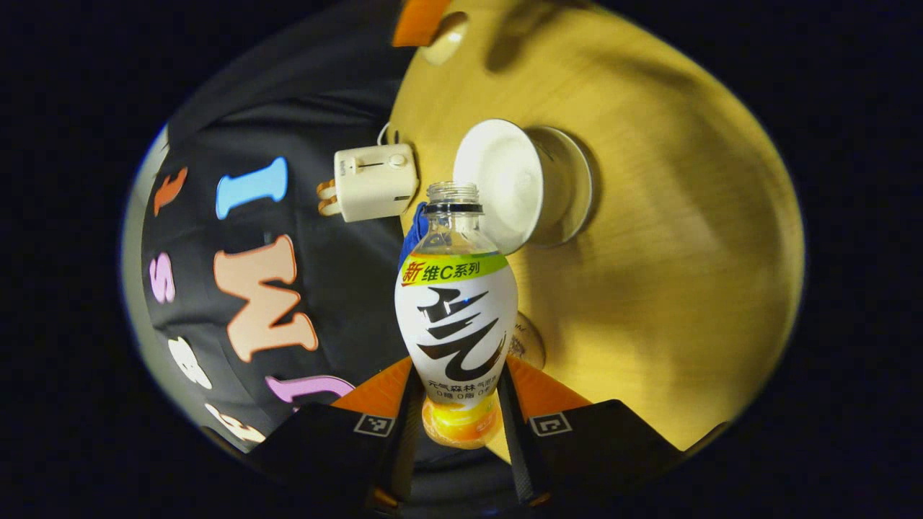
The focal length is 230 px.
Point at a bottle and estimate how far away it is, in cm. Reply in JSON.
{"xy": [456, 296], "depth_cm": 8.0}
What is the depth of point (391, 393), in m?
0.09
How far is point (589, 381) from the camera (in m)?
0.16
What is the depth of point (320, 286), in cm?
56.0
